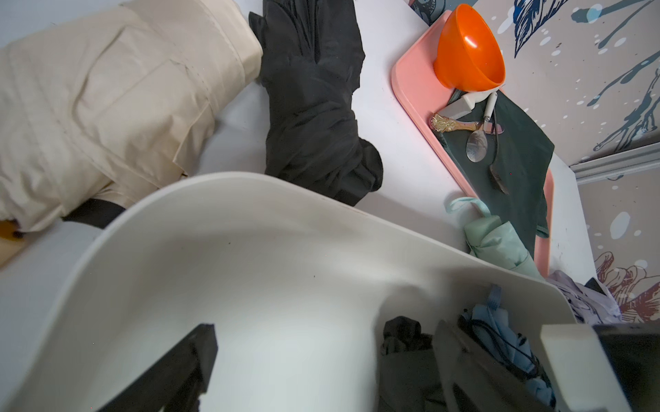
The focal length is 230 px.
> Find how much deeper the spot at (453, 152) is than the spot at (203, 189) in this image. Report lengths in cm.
22.2 cm
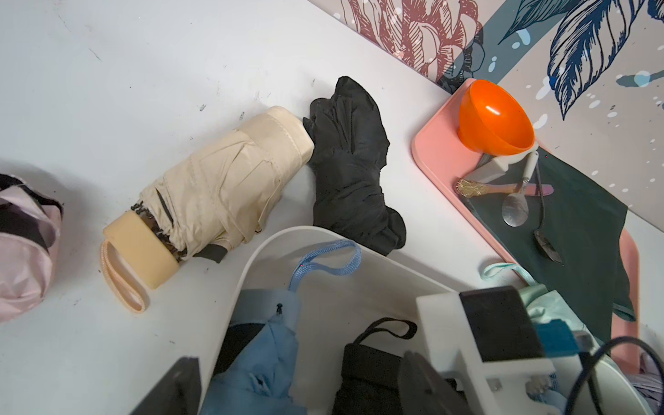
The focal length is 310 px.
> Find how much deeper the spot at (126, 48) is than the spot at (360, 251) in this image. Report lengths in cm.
5.5 cm
